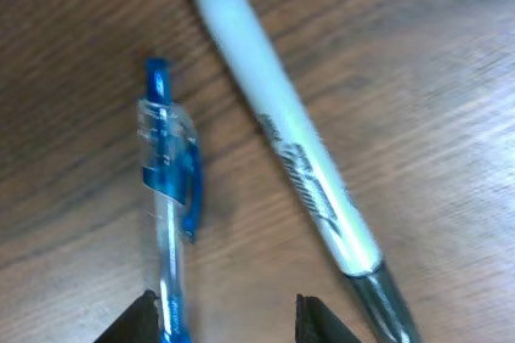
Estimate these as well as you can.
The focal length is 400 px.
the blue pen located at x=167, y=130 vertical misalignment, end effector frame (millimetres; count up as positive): +37
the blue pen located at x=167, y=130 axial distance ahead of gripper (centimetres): 2.7
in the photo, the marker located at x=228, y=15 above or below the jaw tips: above
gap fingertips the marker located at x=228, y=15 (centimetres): 7.0
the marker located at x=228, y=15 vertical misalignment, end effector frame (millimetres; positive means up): +66
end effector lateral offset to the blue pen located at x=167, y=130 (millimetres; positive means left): +17
